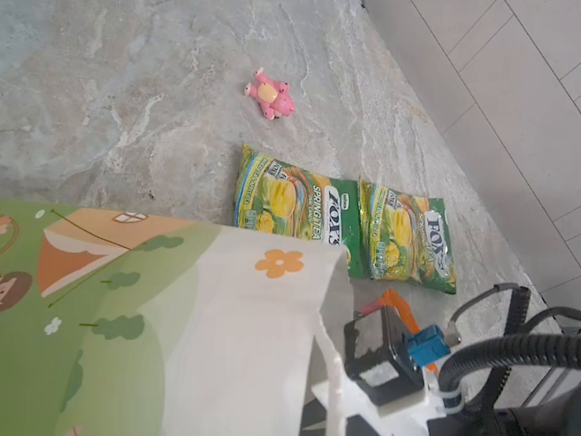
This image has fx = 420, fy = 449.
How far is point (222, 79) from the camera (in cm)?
55.0
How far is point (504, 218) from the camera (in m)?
0.775
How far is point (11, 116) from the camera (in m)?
0.407
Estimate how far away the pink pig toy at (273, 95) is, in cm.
52.5
